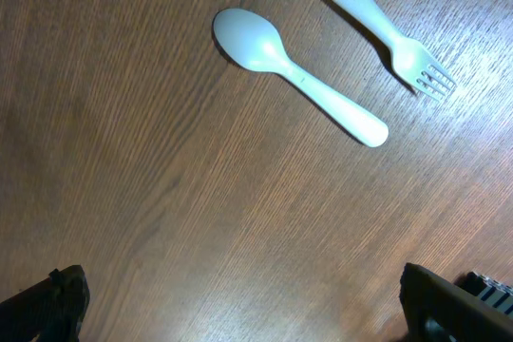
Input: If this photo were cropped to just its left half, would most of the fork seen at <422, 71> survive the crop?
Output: no
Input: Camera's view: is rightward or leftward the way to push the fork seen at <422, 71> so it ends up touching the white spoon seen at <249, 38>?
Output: leftward
